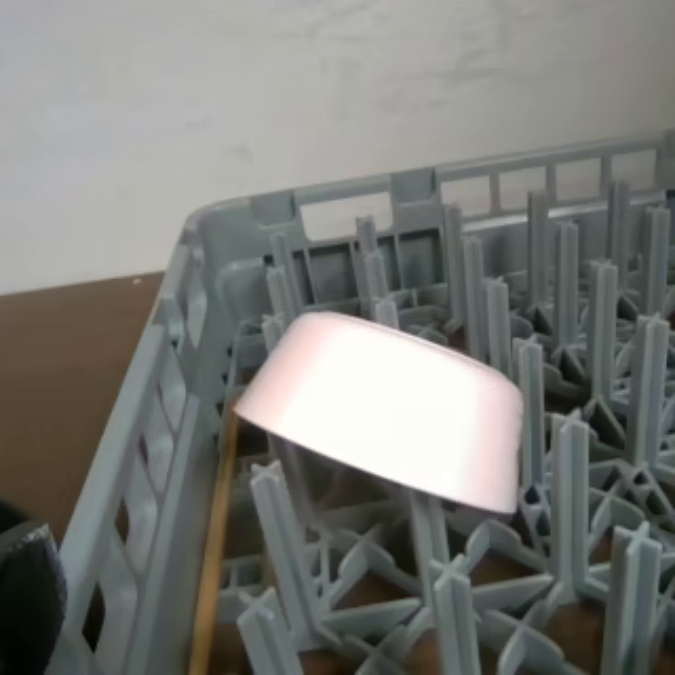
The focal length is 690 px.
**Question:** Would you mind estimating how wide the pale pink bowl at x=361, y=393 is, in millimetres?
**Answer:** 51 mm

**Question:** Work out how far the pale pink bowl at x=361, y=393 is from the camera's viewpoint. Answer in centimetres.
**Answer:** 23.6 cm

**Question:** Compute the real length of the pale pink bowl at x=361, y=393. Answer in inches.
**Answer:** 3.9 in

